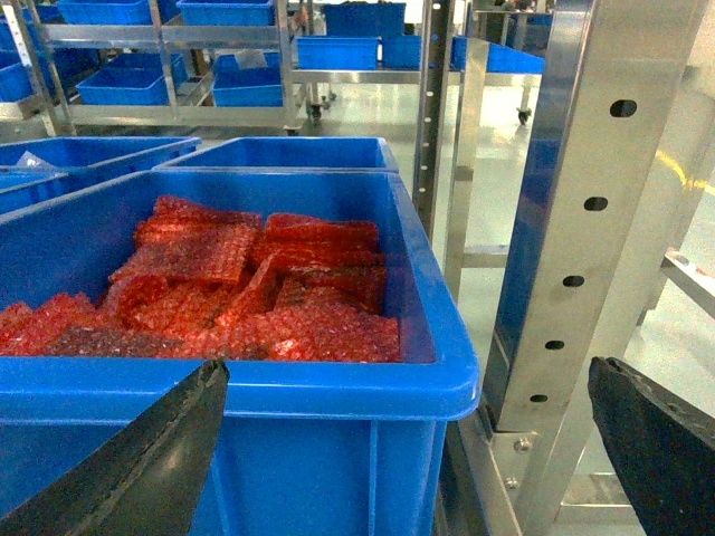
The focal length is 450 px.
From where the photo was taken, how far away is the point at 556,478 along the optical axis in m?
0.39

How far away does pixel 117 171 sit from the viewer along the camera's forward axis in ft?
2.34

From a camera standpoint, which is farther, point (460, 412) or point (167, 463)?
point (460, 412)

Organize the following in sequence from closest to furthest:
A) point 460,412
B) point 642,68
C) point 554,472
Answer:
point 460,412 → point 642,68 → point 554,472

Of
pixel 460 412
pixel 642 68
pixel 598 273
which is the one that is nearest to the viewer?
pixel 460 412

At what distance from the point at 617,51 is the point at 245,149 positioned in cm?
91.5

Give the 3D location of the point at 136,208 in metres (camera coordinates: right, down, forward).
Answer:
(-0.289, -0.087, 0.568)

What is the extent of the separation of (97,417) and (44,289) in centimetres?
31.4

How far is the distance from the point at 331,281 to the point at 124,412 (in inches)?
13.88

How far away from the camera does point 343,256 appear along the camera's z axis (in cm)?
52.7

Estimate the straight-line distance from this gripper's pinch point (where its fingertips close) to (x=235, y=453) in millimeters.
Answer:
123

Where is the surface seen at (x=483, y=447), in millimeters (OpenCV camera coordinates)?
(88, 127, 333)

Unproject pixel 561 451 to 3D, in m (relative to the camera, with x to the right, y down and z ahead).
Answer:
(0.164, 0.146, 0.371)

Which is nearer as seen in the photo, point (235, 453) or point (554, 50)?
point (235, 453)

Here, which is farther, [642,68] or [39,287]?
[39,287]

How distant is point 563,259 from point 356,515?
0.586 ft

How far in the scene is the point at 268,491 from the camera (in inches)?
8.02

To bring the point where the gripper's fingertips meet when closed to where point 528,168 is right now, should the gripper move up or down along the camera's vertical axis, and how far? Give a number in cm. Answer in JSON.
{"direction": "up", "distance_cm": 8.8}

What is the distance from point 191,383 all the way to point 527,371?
26.8 cm

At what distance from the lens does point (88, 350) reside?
31.2 centimetres

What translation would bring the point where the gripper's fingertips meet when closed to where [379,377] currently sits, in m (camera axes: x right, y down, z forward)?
(-0.003, 0.016, 0.071)

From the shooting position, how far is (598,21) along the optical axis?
200mm

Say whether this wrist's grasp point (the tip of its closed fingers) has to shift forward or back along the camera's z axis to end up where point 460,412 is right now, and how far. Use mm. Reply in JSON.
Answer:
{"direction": "forward", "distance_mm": 71}

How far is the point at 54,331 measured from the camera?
1.032 feet

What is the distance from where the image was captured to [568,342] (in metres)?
0.29

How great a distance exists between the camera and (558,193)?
0.789 ft

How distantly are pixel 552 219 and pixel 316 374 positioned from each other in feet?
0.52
